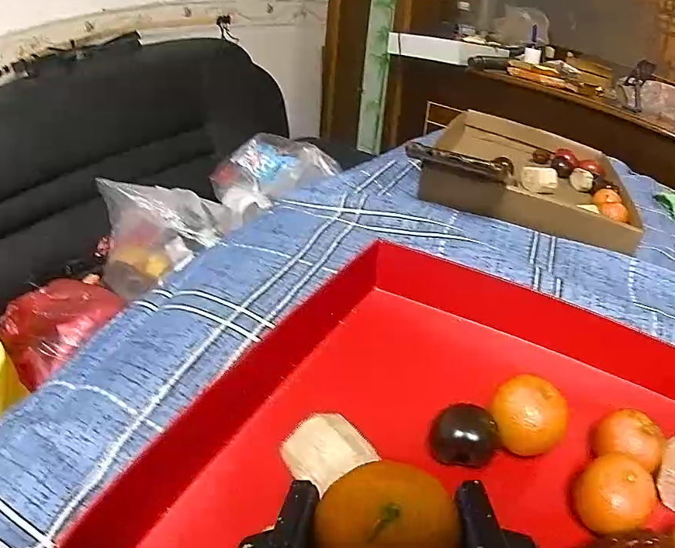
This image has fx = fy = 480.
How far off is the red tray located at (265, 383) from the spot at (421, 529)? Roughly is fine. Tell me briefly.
Roughly 12 cm.

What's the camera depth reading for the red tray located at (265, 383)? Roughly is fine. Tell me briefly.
20 cm, roughly.

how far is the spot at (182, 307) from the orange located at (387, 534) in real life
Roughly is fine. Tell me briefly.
About 19 cm.

